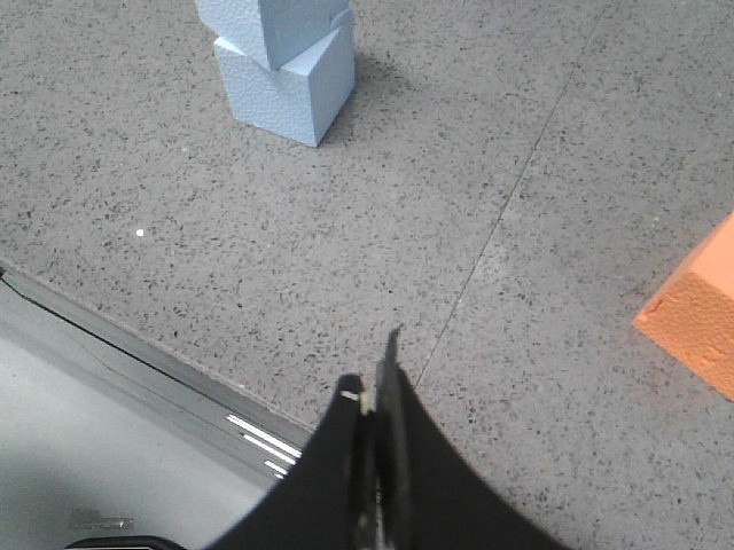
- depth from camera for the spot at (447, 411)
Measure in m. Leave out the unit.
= 0.275
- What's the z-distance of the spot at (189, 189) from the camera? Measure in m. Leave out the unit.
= 0.337
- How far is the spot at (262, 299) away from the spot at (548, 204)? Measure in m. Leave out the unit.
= 0.176
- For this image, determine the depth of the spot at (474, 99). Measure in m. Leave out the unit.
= 0.376
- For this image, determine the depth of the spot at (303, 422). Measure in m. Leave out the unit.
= 0.272
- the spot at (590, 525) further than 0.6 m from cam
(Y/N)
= N
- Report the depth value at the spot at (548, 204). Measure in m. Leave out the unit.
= 0.335
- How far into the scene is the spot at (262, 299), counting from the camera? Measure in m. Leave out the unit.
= 0.303
